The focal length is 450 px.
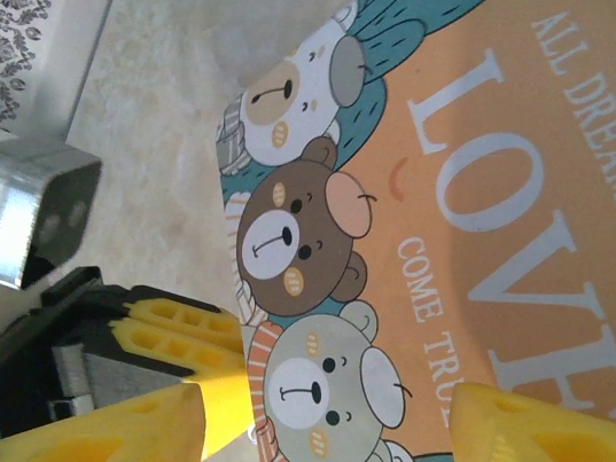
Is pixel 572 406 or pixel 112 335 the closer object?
pixel 572 406

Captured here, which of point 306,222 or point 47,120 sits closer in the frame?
point 306,222

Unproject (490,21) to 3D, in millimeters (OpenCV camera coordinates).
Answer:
(44, -50, 106)

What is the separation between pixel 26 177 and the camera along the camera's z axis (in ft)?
0.440

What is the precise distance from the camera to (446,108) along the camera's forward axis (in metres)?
0.111

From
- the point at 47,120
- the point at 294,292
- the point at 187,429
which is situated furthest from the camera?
the point at 47,120

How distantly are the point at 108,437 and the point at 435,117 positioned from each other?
0.097 metres

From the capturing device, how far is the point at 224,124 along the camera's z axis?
17.4 centimetres

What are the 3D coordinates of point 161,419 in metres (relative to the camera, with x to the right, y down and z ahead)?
(-0.024, 0.031, 0.075)

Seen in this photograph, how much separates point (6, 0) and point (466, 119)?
1.872 ft

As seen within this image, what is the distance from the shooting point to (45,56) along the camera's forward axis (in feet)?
1.746

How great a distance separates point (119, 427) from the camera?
7.3 cm

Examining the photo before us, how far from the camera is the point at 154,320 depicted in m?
0.178

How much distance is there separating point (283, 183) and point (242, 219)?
0.072ft

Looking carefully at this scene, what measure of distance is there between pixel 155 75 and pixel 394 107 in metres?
0.323

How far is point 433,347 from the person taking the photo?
105mm

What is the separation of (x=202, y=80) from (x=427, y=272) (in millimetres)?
278

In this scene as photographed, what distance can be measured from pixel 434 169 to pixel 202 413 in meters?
0.077

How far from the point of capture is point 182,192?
329 mm

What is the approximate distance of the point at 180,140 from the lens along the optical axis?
1.121 ft

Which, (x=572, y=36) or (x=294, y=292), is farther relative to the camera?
(x=294, y=292)

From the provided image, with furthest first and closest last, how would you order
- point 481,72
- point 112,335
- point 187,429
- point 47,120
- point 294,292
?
1. point 47,120
2. point 112,335
3. point 294,292
4. point 481,72
5. point 187,429

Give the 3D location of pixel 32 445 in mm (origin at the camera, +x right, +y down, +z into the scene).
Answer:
(-41, 32, 68)
